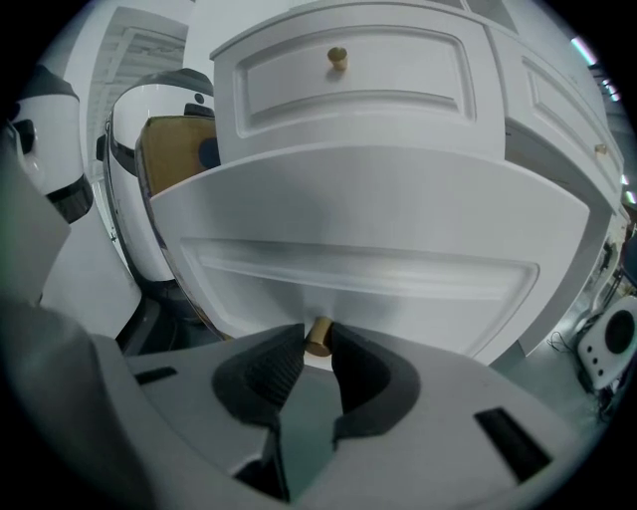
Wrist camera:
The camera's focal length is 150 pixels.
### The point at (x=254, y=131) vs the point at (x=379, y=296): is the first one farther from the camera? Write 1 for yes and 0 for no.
1

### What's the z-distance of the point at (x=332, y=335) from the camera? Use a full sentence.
In camera coordinates, the point at (x=332, y=335) has a depth of 95 mm.

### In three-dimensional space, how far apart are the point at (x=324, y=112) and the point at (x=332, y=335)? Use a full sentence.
Going straight from the point at (x=324, y=112) to the point at (x=332, y=335) covers 211 mm.

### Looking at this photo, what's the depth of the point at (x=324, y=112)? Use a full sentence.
The camera is separated from the point at (x=324, y=112) by 128 mm.

